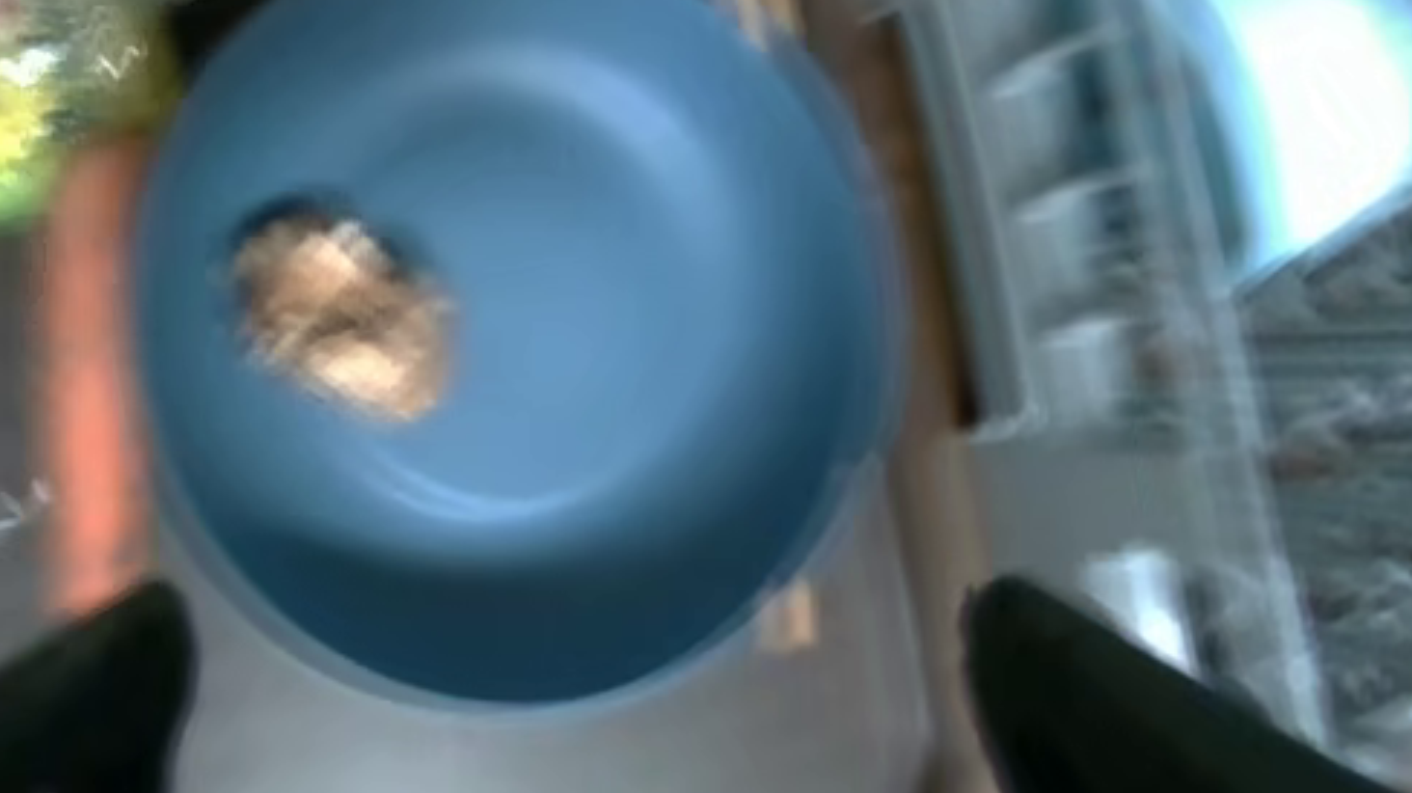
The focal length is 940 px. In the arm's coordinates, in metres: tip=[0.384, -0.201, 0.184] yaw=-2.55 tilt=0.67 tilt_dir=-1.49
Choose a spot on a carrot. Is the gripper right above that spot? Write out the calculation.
Carrot: pixel (91, 415)
Going straight down, the gripper lands at: (345, 484)
Offset right in the image ≈ -0.063 m
Offset up in the image ≈ 0.019 m
Image right, in the arm's axes = (cos(yaw), sin(yaw)) = (cos(-2.55), sin(-2.55)) = (-0.830, -0.558)
Image up, in the arm's axes = (-sin(yaw), cos(yaw)) = (0.558, -0.830)
Move = offset right * image right + offset up * image up = -0.063 * (-0.830, -0.558) + 0.019 * (0.558, -0.830) = (0.063, 0.019) m
Target = tip + move = (0.384, -0.201) + (0.063, 0.019) = (0.447, -0.182) m
Length of the move = sqrt(0.063^2 + 0.019^2) = 0.066 m
Lined up (within 0.02 m)? 0.066 >= 0.02, so no
